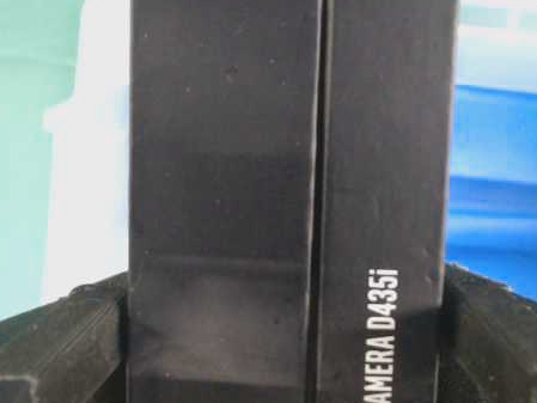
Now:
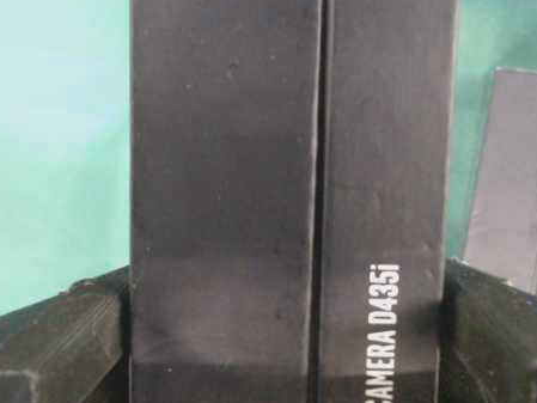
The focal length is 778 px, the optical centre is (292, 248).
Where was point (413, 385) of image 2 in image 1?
moved
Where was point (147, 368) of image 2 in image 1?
moved
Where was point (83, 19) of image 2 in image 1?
hidden
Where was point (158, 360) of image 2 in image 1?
moved
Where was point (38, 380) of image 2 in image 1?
on the gripper
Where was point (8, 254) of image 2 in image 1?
out of view
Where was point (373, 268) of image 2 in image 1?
moved
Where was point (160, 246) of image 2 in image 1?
moved
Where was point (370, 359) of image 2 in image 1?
moved
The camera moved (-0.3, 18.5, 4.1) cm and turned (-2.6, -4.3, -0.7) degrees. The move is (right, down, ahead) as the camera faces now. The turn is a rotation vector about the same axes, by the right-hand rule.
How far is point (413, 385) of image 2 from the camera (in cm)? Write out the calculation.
Match in image 1: it moved, so can't triangulate
Depth by eye ≈ 12.1 cm
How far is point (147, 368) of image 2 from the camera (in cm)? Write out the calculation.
Match in image 1: it moved, so can't triangulate
Depth by eye ≈ 12.1 cm
